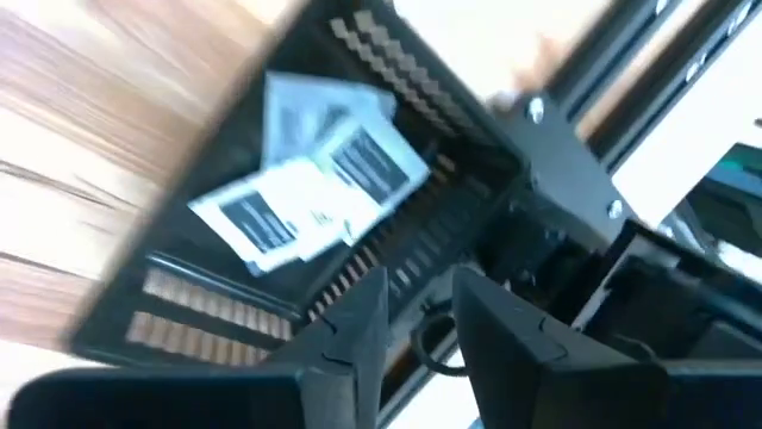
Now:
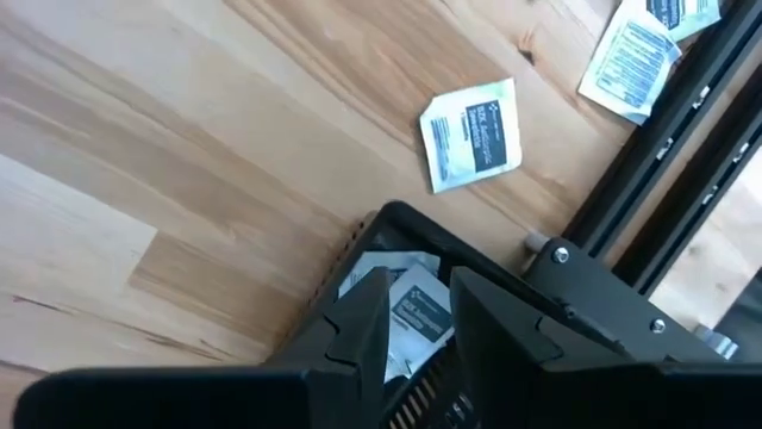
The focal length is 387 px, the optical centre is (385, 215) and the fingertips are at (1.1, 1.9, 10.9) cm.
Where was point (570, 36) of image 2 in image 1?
out of view
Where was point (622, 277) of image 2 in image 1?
[594, 148]
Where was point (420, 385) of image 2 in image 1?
[361, 253]
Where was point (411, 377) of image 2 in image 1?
[351, 244]
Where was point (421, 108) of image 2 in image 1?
out of view
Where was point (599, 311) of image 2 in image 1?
[562, 185]
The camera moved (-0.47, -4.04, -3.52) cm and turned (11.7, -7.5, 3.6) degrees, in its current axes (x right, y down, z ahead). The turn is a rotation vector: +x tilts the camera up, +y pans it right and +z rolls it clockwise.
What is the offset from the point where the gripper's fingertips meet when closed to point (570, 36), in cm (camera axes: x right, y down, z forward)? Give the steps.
In image 1: out of view, so can't triangulate
Depth ≈ 20.8 cm
Right of the camera ≈ 10.1 cm
Down from the camera ≈ -9.7 cm
Offset = (right, down, depth) − fingertips = (10.1, -9.7, 20.8) − (1.1, 1.9, 10.9) = (9.0, -11.6, 9.9) cm
Would the fingertips close on that exact spot? no
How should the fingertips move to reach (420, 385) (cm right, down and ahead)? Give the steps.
In image 1: (361, 253)
Lens distortion: small
With the camera's turn undone = (361, 253) rotated by (-11.7, 7.5, -3.6) degrees = (417, 336)
Disparity in y = 336 − 385 = -49 px
Pixels from centre = 336 − 215 = 121 px
Depth = (focal length × move down − pixels from centre × move ahead) / disparity = (387 × (-4.04) − 121 × (-3.52)) / (-49) = (-1563.48 − (-425.92)) / (-49) = -1137.56 / (-49) = 23.2 cm
Right of the camera = (x − centre x) × depth / focal length = (420 − 385) × 23.2 / 387 = 2.1 cm
Down from the camera = (y − centre y) × depth / focal length = (385 − 215) × 23.2 / 387 = 10.2 cm
Offset = (right, down, depth) − fingertips = (2.1, 10.2, 23.2) − (1.1, 1.9, 10.9) = (1.0, 8.3, 12.3) cm
Would the fingertips close on that exact spot? no
